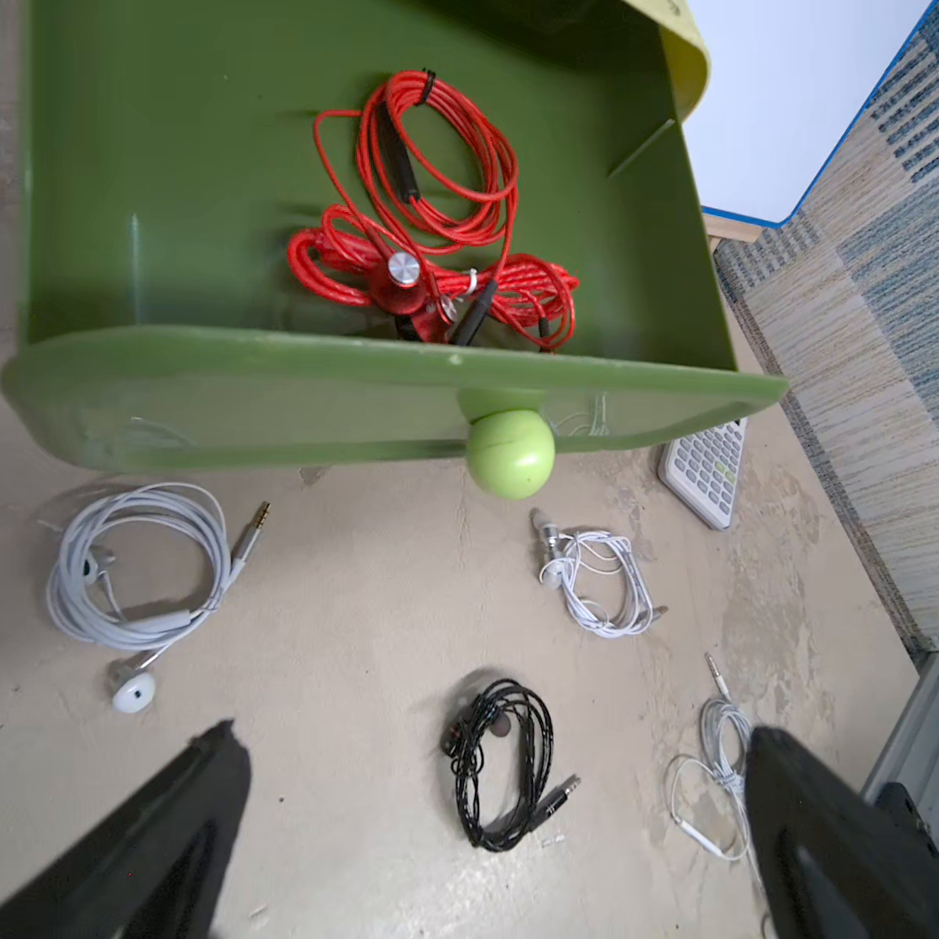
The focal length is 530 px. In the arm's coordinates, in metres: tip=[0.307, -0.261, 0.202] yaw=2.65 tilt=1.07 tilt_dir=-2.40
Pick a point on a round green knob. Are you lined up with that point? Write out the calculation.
Round green knob: at (512, 447)
Going straight down, the gripper lands at: (290, 761)
Gap right in the picture ≈ 0.005 m
Gap up in the picture ≈ 0.064 m
Picture right, in the arm's axes = (cos(yaw), sin(yaw)) = (cos(2.65), sin(2.65)) = (-0.882, 0.472)
Picture up, in the arm's axes = (-sin(yaw), cos(yaw)) = (-0.472, -0.882)
Move = gap right × picture right + gap up × picture up = 0.005 × (-0.882, 0.472) + 0.064 × (-0.472, -0.882) = (-0.035, -0.054) m
Target = tip + move = (0.307, -0.261) + (-0.035, -0.054) = (0.272, -0.315) m
Length of the move = √((-0.035)² + (-0.054)²) = 0.064 m
Lined up (within 0.02 m)? 0.064 ≥ 0.02, so no
